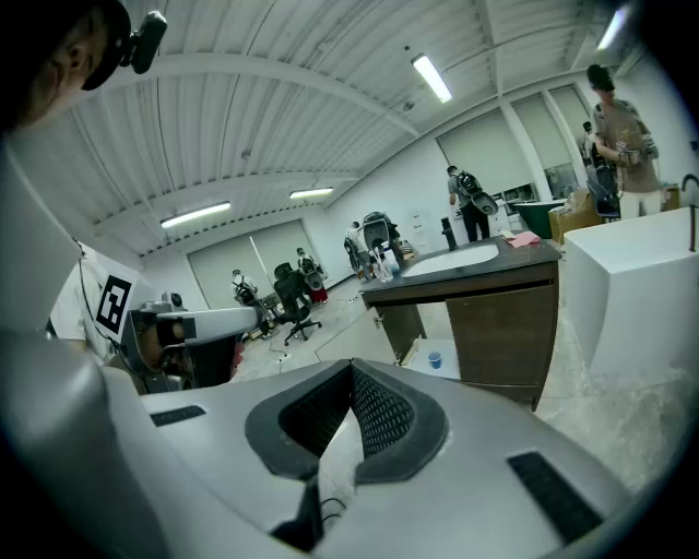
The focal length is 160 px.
So how far is the surface at (332, 269) from the surface at (217, 301)?
Options: 178 cm | 343 cm | 662 cm
343 cm

What's the spatial distance between the surface at (425, 250) and the surface at (289, 188)?
Options: 699 cm | 358 cm
358 cm

does the surface at (217, 301) sit further than 200 cm away from the lens
Options: Yes | No
Yes

what depth is the surface at (425, 250) at
Options: 384 cm | 732 cm
384 cm

The surface at (299, 183) — depth?
Options: 3417 cm | 353 cm | 752 cm | 1603 cm
353 cm

